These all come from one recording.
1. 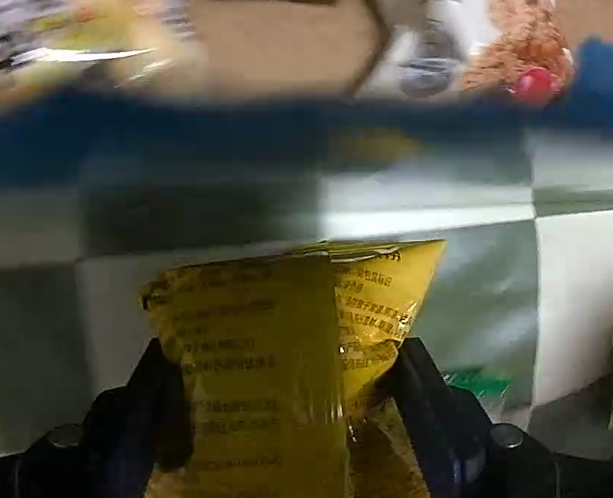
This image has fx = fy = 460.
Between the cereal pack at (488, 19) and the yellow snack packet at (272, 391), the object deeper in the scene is the cereal pack.
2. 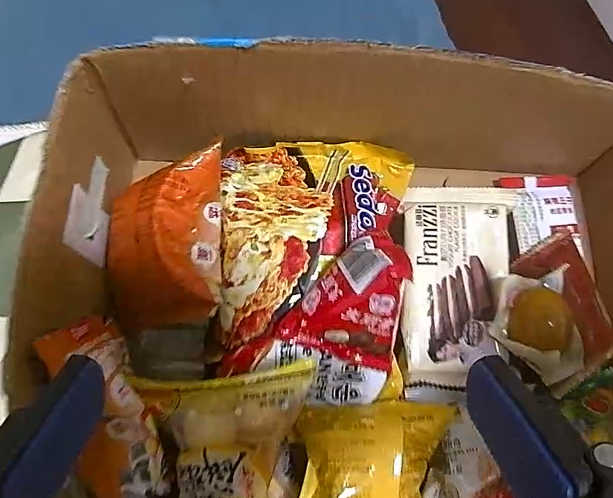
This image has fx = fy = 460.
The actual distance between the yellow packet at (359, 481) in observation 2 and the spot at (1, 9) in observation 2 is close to 106.5 centimetres.
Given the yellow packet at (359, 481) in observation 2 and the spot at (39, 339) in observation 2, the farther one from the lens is the yellow packet at (359, 481) in observation 2.
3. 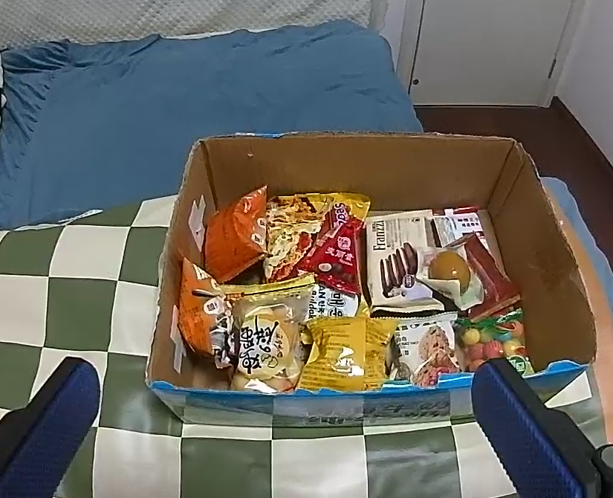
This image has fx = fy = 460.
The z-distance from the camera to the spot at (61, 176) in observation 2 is 18.0 centimetres.
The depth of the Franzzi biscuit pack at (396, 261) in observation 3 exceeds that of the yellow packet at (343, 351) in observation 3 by 7.8 centimetres.
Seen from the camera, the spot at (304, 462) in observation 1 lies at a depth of 8.3 centimetres.
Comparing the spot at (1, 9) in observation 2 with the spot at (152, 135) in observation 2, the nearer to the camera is the spot at (152, 135) in observation 2.
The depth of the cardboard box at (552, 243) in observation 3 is 38.0 centimetres.
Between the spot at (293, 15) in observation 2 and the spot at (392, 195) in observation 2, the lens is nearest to the spot at (392, 195) in observation 2.
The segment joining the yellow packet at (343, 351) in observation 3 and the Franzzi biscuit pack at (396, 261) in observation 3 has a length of 12.0 centimetres.
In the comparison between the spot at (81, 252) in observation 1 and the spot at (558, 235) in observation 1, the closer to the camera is the spot at (81, 252) in observation 1.
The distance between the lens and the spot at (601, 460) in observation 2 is 6.7 centimetres.
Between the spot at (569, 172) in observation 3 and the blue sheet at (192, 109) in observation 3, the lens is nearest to the blue sheet at (192, 109) in observation 3.
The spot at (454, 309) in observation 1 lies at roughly 14.8 centimetres from the camera.
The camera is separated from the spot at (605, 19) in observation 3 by 154.1 centimetres.
